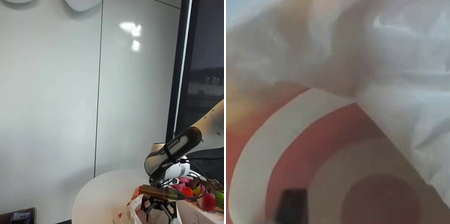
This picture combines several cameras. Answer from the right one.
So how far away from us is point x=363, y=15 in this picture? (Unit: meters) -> Approximately 0.275 meters.
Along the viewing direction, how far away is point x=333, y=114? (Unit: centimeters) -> About 30.5 centimeters from the camera.
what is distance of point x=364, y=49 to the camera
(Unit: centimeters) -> About 28.3 centimeters from the camera.
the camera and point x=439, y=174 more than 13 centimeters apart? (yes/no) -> Yes
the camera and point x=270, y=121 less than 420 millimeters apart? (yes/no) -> Yes
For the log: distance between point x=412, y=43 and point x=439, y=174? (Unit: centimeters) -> It comes to 6.5 centimeters.
